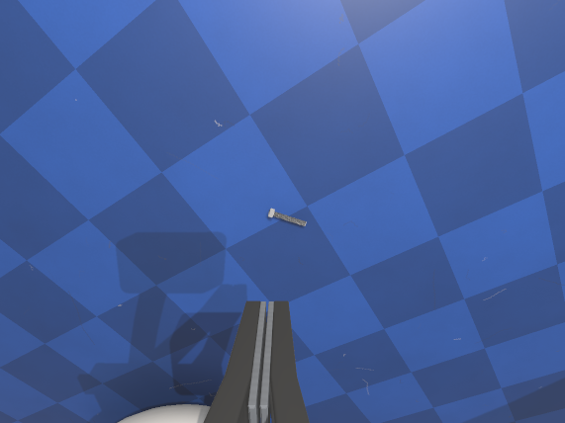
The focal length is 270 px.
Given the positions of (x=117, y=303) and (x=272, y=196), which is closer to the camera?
(x=272, y=196)

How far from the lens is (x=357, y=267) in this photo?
16.2 centimetres

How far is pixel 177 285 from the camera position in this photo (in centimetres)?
17.2

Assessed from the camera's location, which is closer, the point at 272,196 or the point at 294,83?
the point at 294,83

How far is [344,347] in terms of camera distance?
195 millimetres

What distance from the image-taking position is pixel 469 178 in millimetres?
136

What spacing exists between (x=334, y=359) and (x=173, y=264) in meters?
0.136

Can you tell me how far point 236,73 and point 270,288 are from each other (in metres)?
0.122

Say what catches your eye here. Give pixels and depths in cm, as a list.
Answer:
- bolt (286, 217): 14.5 cm

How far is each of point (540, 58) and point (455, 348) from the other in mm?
183

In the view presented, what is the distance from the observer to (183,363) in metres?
0.207

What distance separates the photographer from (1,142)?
0.439 feet

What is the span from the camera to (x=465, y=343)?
190mm

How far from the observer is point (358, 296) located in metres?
0.173

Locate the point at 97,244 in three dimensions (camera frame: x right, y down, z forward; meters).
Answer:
(-0.109, 0.019, 0.160)

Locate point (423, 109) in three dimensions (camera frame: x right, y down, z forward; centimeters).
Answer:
(6.4, -4.7, 12.1)

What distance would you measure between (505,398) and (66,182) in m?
0.348
